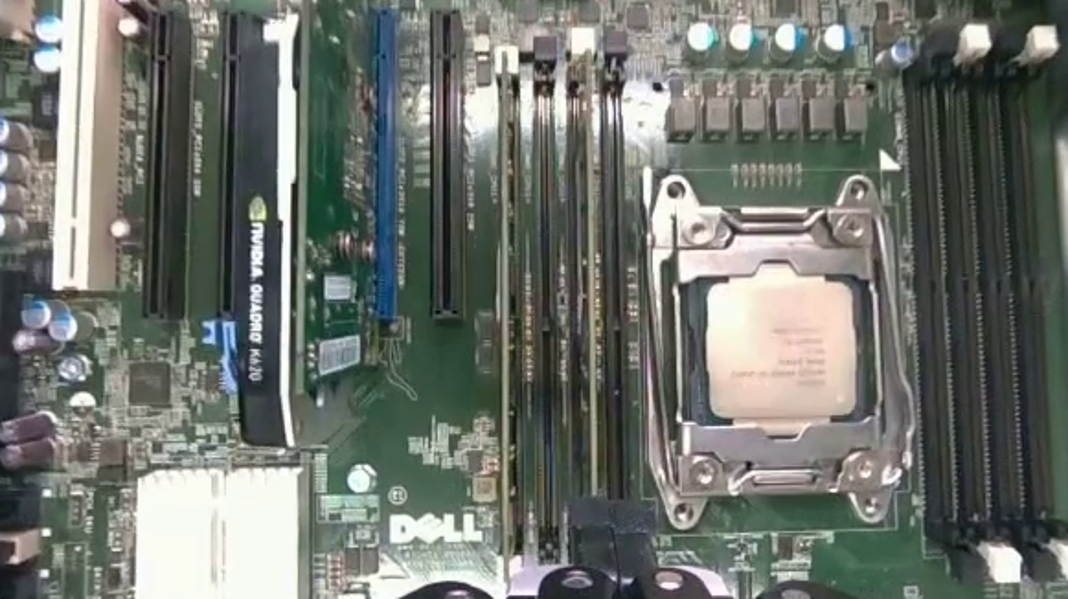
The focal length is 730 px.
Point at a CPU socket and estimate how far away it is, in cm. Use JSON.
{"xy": [778, 390], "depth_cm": 20.8}
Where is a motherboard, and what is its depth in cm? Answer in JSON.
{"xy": [423, 219], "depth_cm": 21.6}
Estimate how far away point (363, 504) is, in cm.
20.9
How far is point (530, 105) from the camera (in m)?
0.216
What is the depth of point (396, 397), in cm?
21.2
